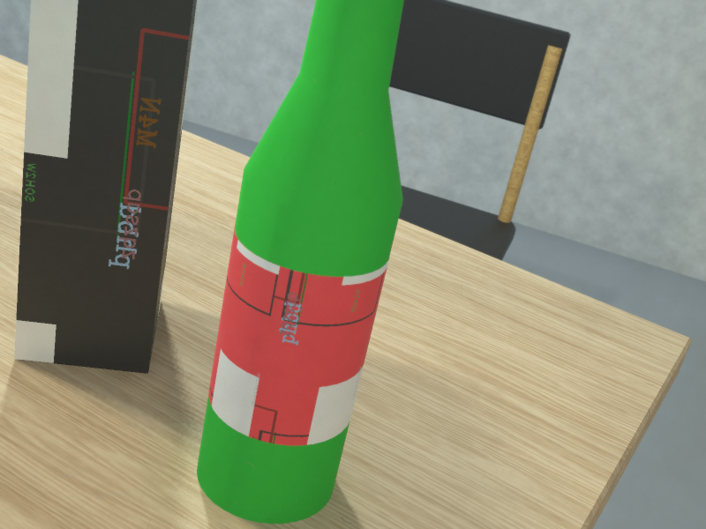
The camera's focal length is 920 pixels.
1. Please tell me the depth of the spot at pixel (512, 519) as seen from the camera. In m, please.
Approx. 0.405 m
2. What's the camera depth reading for the spot at pixel (447, 480) in m?
Approx. 0.420 m
3. From the camera, how far is the spot at pixel (244, 237) in m?
Approx. 0.331 m
4. Which one is more distant from the lens: the spot at pixel (296, 398) or the spot at pixel (701, 11)?
The spot at pixel (701, 11)
5. So how far is the spot at pixel (296, 398) from the spot at pixel (701, 11) in m?
Approx. 2.762 m
6. How much distance lies between the spot at pixel (228, 316) and the spot at pixel (363, 205), point to point in m?
Approx. 0.072 m
7. the depth at the spot at pixel (363, 205) in m?
Approx. 0.317 m
8. What's the depth to the spot at pixel (228, 316) in m?
Approx. 0.348 m
